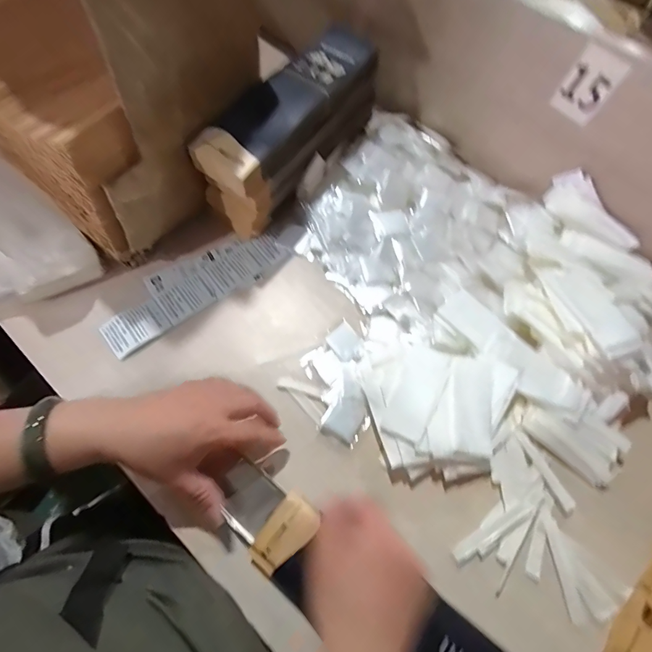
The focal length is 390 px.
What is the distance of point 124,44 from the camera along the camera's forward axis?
31.1cm

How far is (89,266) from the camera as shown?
0.474m

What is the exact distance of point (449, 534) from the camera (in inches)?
14.95

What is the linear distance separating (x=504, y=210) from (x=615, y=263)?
5.96 inches

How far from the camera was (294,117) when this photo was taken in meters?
0.440

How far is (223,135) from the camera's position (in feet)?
1.418

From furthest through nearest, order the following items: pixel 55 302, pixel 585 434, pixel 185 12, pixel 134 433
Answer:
1. pixel 55 302
2. pixel 585 434
3. pixel 185 12
4. pixel 134 433

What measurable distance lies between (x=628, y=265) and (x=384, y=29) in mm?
448

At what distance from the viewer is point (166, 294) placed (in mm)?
485

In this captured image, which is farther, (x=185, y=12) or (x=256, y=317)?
(x=256, y=317)

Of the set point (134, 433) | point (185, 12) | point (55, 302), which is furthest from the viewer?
point (55, 302)

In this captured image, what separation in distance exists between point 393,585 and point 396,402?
0.544 feet

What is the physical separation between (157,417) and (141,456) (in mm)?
32

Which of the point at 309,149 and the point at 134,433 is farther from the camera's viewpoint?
the point at 309,149

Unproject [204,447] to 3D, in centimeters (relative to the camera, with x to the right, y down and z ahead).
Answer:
(-10.5, 10.6, 33.7)

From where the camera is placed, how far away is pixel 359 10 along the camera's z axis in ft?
1.754

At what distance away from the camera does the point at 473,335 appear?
1.456 ft

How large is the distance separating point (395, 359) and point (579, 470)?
0.222 metres

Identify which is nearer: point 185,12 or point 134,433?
point 134,433

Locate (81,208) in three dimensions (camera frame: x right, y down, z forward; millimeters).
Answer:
(-264, -126, 420)

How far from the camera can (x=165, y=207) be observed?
1.493 ft

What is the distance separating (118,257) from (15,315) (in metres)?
0.144

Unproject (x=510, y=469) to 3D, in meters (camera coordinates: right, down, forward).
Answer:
(0.190, 0.148, 0.400)
